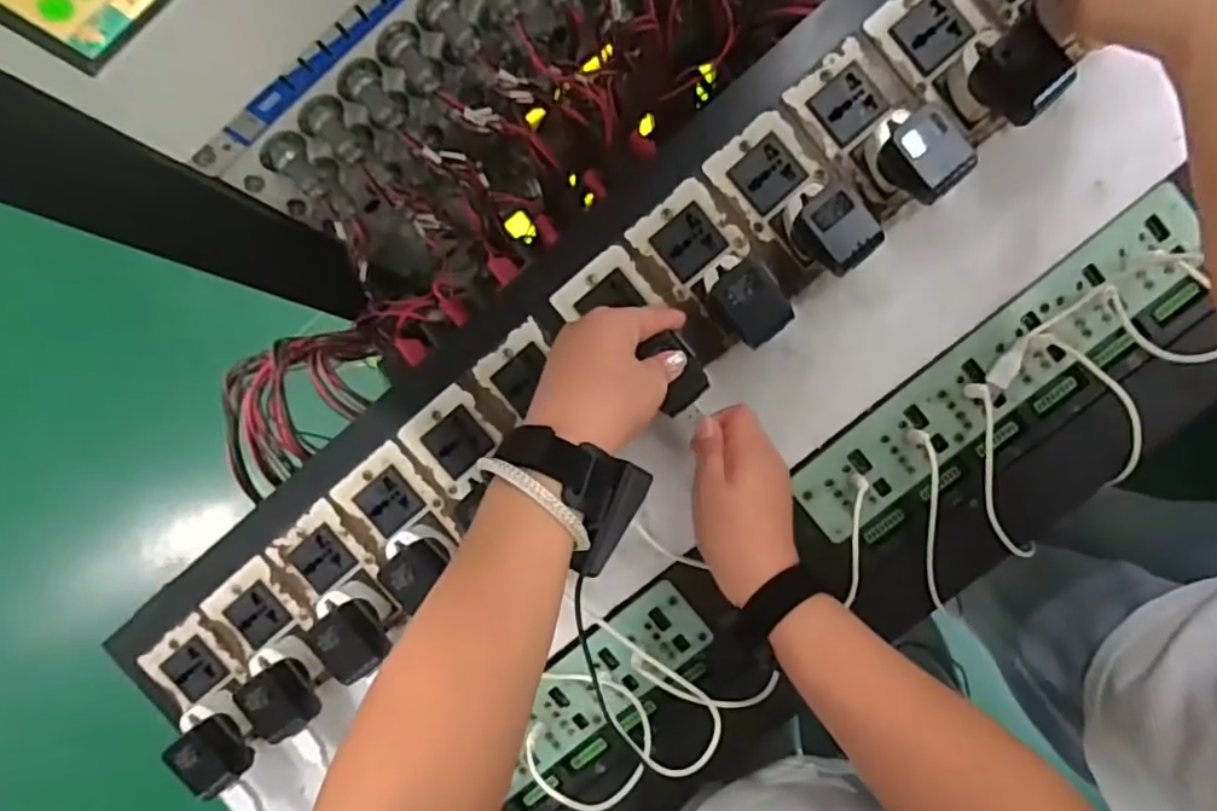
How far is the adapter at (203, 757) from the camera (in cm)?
50.1
